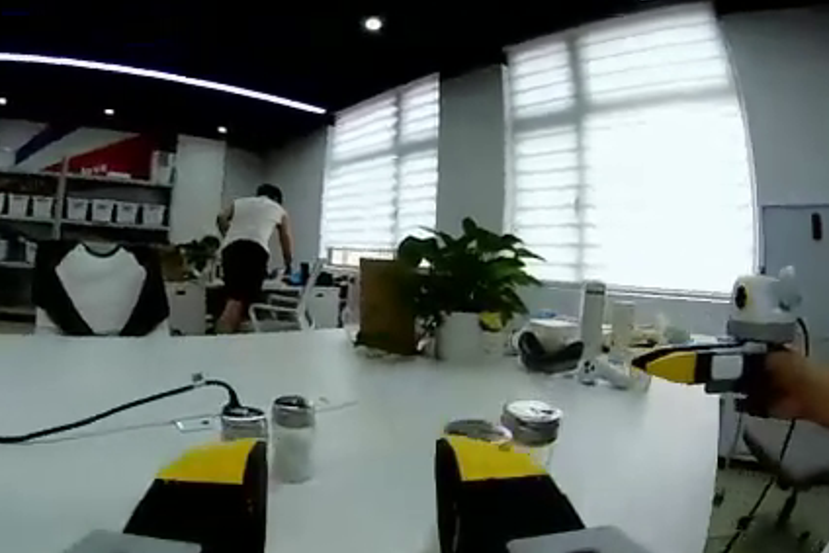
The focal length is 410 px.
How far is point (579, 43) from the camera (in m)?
2.218
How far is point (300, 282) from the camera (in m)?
3.524
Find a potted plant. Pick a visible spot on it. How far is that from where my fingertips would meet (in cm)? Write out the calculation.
Where the fingertips would meet: at (347, 419), depth ≈ 12.4 cm
Potted plant: at (466, 280), depth ≈ 100.3 cm
Ahead = object depth - fingertip depth = 100.3 - 12.4 = 87.9 cm
Right of the fingertips ≈ 28.0 cm
Down from the fingertips ≈ -0.2 cm
Distance = √(ahead² + right² + down²) = √(87.9² + 28.0² + (-0.2)²) = 92.3 cm
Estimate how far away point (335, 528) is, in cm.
31.1
